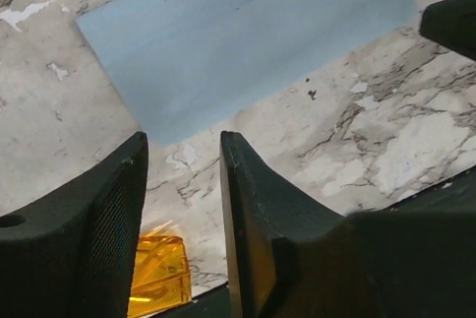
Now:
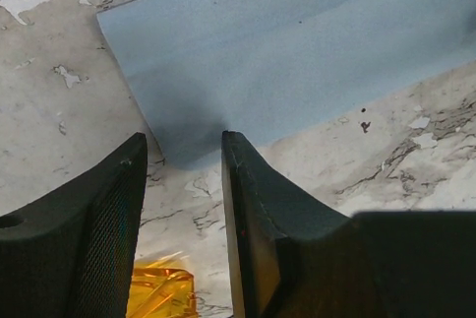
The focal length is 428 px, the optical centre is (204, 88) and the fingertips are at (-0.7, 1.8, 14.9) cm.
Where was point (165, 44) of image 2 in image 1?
[132, 37]
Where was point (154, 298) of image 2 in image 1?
[149, 261]
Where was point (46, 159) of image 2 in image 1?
[48, 144]
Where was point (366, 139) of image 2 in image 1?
[315, 105]
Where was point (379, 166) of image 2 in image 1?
[332, 129]
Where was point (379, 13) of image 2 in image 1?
out of view
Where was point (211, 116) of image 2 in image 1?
[179, 95]
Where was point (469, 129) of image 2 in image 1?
[405, 89]
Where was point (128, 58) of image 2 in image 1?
[104, 51]
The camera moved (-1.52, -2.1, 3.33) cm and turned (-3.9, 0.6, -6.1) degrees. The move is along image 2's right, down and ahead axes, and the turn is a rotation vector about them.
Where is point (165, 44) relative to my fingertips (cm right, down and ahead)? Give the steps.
Match in image 1: (132, 37)
Lens distortion: small
Without the rotation = (132, 37) rotated by (3.9, -0.6, 6.1) degrees = (134, -1)
Shift in y = -1 - 44 = -45 px
Pixels from centre = -1 - 88 = -89 px
Depth = (focal length * move down - pixels from centre * move ahead) / shift = (428 * (-2.1) - (-89) * 3.33) / (-45) = (-898.8 - (-296.37)) / (-45) = -602.43 / (-45) = 13.4 cm
Right of the camera = (x - centre x) * depth / focal length = (165 - 204) * 13.4 / 428 = -1.2 cm
Down from the camera = (y - centre y) * depth / focal length = (44 - 88) * 13.4 / 428 = -1.4 cm
Offset = (right, down, depth) - fingertips = (-1.2, -1.4, 13.4) - (-0.7, 1.8, 14.9) = (-0.5, -3.2, -1.5) cm
Would the fingertips close on that exact spot? no
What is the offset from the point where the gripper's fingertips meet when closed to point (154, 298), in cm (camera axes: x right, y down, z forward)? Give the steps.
Match in image 1: (149, 261)
Lens distortion: small
Without the rotation = (149, 261) rotated by (3.9, -0.6, 6.1) degrees = (130, 221)
Shift in y = 221 - 298 = -77 px
Pixels from centre = 221 - 88 = 133 px
Depth = (focal length * move down - pixels from centre * move ahead) / shift = (428 * (-2.1) - 133 * 3.33) / (-77) = (-898.8 - 442.89) / (-77) = -1341.69 / (-77) = 17.4 cm
Right of the camera = (x - centre x) * depth / focal length = (154 - 204) * 17.4 / 428 = -2.0 cm
Down from the camera = (y - centre y) * depth / focal length = (298 - 88) * 17.4 / 428 = 8.5 cm
Offset = (right, down, depth) - fingertips = (-2.0, 8.5, 17.4) - (-0.7, 1.8, 14.9) = (-1.3, 6.7, 2.5) cm
Would the fingertips close on that exact spot? no
